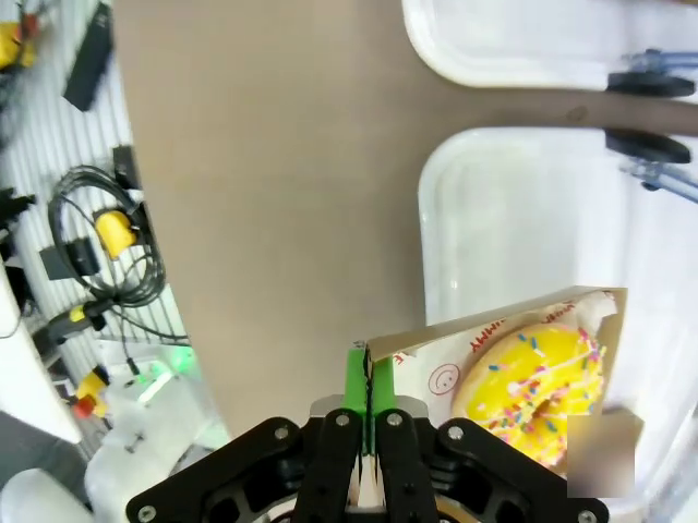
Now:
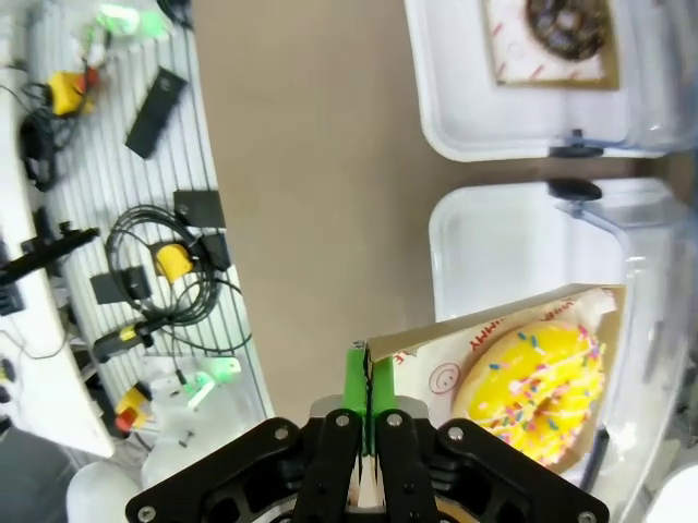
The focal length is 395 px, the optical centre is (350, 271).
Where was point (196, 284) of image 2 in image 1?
[143, 259]
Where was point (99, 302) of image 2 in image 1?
[51, 278]
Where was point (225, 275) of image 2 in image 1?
hidden
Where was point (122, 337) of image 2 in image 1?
[72, 318]
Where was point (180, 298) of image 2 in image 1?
[128, 274]
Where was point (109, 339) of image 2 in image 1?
[61, 320]
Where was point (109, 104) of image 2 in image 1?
[51, 52]
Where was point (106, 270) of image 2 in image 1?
[52, 243]
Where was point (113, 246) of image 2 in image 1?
[56, 215]
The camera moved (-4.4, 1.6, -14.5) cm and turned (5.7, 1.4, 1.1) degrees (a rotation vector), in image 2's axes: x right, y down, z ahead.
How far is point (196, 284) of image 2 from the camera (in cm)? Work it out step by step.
Same point in image 1: (143, 259)
Lens distortion: too large to triangulate
Depth by eye ≈ 65.7 cm
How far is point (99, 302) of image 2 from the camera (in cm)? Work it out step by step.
Same point in image 1: (51, 278)
Lens distortion: too large to triangulate
Depth by eye ≈ 69.4 cm
